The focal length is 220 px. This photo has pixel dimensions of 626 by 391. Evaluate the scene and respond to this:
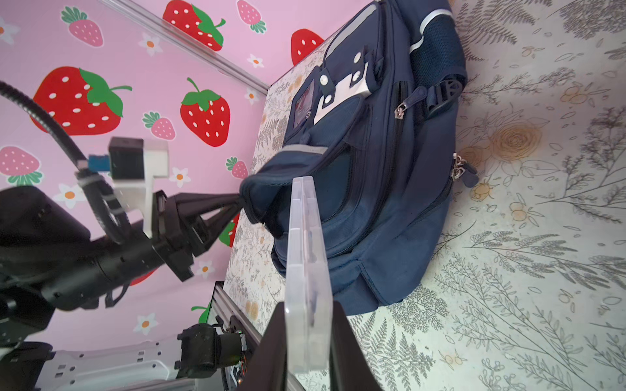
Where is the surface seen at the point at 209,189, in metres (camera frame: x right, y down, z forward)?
(-0.357, -0.005, 0.789)

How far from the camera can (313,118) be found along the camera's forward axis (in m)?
0.378

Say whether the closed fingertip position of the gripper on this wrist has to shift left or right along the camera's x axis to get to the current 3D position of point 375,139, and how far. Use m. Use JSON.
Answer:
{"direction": "right", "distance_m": 0.073}

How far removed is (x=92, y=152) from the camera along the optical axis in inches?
23.91

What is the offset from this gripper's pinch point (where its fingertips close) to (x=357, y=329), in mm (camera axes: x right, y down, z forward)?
(70, 136, 218)

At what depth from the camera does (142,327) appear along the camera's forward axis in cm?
67.4

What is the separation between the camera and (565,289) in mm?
177

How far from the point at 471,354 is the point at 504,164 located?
0.180 m

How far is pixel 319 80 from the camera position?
0.400 meters

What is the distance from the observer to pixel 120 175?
20.2cm

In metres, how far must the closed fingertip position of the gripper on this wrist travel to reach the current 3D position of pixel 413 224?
0.169

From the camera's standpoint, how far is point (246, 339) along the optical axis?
53.0 cm

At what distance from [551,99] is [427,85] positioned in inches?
4.29

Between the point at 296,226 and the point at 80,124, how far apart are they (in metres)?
0.798

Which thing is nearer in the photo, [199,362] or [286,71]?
[199,362]

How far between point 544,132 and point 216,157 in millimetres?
820

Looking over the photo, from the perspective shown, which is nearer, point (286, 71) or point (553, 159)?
point (553, 159)

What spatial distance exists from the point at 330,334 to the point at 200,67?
0.919 metres

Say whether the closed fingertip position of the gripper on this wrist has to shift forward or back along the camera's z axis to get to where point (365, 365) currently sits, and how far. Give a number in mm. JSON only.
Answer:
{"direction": "back", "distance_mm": 33}

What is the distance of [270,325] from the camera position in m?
0.078

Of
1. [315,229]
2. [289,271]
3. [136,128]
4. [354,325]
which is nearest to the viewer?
[289,271]

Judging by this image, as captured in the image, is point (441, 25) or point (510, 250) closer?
point (510, 250)

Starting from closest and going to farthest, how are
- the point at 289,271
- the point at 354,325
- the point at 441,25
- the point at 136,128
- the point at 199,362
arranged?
the point at 289,271
the point at 441,25
the point at 354,325
the point at 199,362
the point at 136,128

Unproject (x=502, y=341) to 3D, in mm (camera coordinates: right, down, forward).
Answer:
(174, 127, 197)

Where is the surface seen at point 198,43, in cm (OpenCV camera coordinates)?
(-37.4, -46.7, 74.2)

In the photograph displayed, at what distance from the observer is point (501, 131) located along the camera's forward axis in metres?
0.235

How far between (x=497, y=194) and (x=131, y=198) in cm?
36.8
